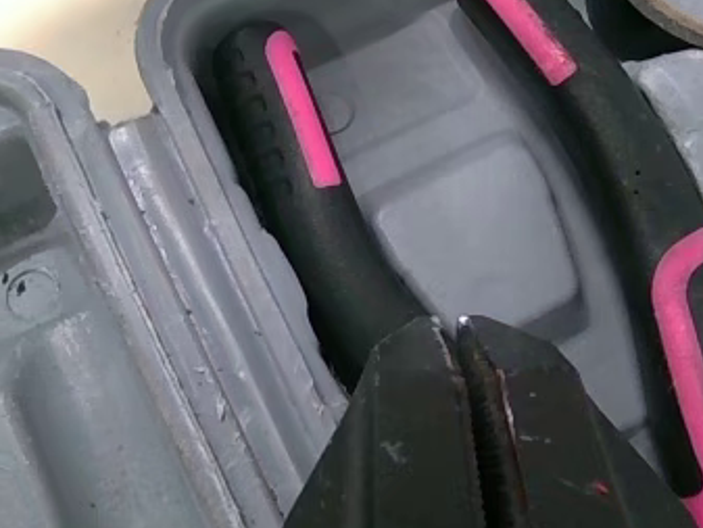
(1) Which is closer to where the photo was taken from, the spot at pixel (x=320, y=26) or the spot at pixel (x=282, y=458)?
Solution: spot at pixel (x=282, y=458)
(2) Which is closer to where the photo was taken from, the spot at pixel (x=370, y=495) or the spot at pixel (x=278, y=40)?
Solution: spot at pixel (x=370, y=495)
(3) Depth to the spot at pixel (x=30, y=145), please. Measure in centimetres. Digits only.
Solution: 11.6
(4) the depth at the spot at pixel (x=232, y=334) in centimetres? Digits only.
Solution: 10.6
(5) Say the depth of the spot at pixel (x=23, y=268). Measure in centimetres. Digits only.
Solution: 12.2
(6) How far off is the spot at pixel (x=232, y=334) from the spot at pixel (x=30, y=145) in centimetres? Digits only.
Solution: 4.0
(7) What distance separates the spot at pixel (x=370, y=495) from the spot at pixel (x=23, y=268) in centimetres? Digits only.
Solution: 7.8
(8) Can you measure the spot at pixel (x=278, y=40) to the spot at pixel (x=320, y=26) in centimetres? Digits only.
Solution: 1.1
